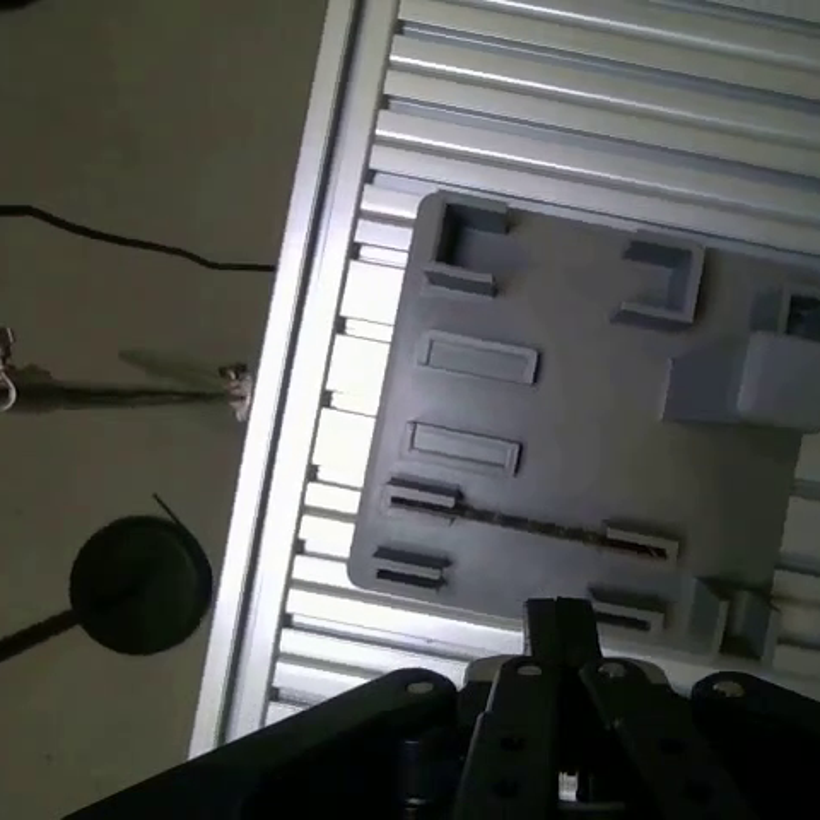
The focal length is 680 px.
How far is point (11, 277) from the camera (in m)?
1.164
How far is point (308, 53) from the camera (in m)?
1.141
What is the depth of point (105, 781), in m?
1.177
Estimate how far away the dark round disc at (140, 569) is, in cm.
115.5
